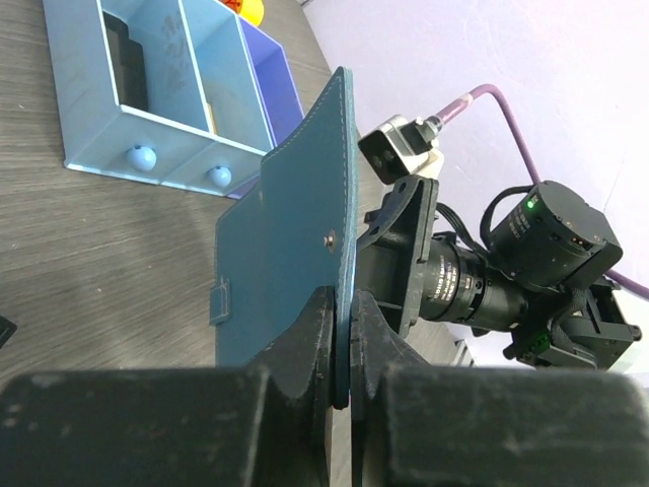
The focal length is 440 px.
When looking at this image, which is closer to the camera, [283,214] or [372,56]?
[283,214]

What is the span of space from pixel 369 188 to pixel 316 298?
629mm

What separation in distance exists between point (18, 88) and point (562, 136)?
0.691 m

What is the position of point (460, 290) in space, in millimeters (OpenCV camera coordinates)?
(92, 32, 290)

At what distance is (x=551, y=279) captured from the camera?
279mm

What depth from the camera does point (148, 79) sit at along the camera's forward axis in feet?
1.251

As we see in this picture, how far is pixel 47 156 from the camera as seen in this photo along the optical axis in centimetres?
30.0

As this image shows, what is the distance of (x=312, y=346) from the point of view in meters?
0.094

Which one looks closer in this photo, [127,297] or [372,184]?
[127,297]

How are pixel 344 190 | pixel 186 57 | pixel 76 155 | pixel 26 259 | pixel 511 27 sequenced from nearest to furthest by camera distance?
pixel 344 190
pixel 26 259
pixel 76 155
pixel 186 57
pixel 511 27

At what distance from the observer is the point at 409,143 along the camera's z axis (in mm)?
300

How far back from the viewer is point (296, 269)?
0.521 ft

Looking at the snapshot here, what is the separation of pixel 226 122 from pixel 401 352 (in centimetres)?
37.9

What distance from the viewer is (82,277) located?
28.8 cm

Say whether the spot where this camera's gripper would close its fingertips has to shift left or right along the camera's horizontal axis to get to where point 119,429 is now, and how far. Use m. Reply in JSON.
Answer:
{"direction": "left", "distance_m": 0.020}

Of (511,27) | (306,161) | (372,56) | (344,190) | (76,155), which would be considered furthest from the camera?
(372,56)

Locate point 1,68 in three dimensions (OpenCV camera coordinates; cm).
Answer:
(-21.2, -11.5, 29.8)

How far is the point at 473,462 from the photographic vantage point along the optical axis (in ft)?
0.096

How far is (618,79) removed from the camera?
0.622 m

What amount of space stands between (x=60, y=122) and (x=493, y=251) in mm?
317

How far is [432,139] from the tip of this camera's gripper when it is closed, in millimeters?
194

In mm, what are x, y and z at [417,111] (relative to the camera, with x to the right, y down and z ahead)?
(165, -233, 763)

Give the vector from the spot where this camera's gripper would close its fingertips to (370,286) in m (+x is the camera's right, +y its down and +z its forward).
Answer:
(0.021, 0.006, 0.097)

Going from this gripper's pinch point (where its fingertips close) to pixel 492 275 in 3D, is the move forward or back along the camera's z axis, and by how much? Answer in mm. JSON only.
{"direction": "forward", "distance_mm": 152}

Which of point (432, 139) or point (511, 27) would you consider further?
point (511, 27)

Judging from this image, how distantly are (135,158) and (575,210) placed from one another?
0.972 feet
